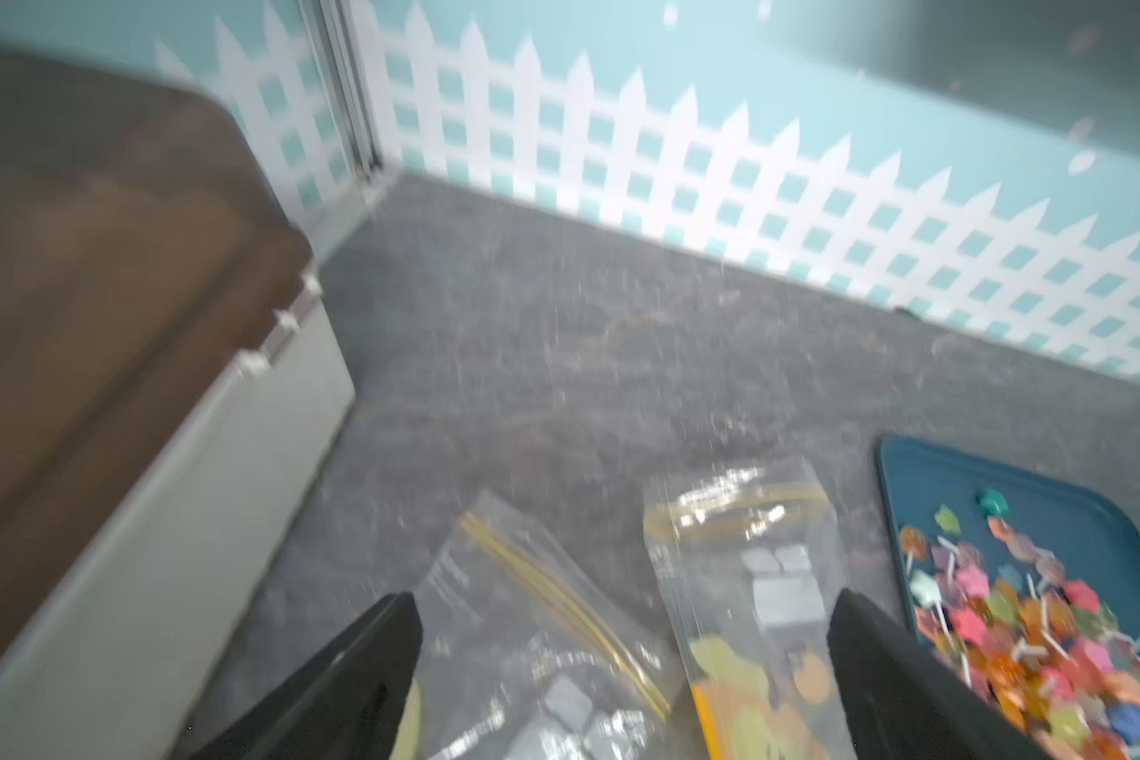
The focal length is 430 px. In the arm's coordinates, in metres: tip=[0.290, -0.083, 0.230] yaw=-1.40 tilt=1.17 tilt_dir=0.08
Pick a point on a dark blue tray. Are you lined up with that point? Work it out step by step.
Dark blue tray: pixel (926, 476)
Spot straight below the gripper: (542, 706)
Gap right in the image ≈ 0.351 m
Gap up in the image ≈ 0.175 m
Image right, in the arm's axes = (cos(yaw), sin(yaw)) = (cos(-1.40), sin(-1.40)) = (0.170, -0.985)
Image up, in the arm's axes = (-sin(yaw), cos(yaw)) = (0.985, 0.170)
Move = gap right · image right + gap up · image up = 0.351 · (0.170, -0.985) + 0.175 · (0.985, 0.170) = (0.232, -0.316) m
Goal = tip + move = (0.290, -0.083) + (0.232, -0.316) = (0.522, -0.399) m
Distance to move = √(0.232² + (-0.316)²) = 0.392 m
Lined up (within 0.02 m)? 0.392 ≥ 0.02, so no
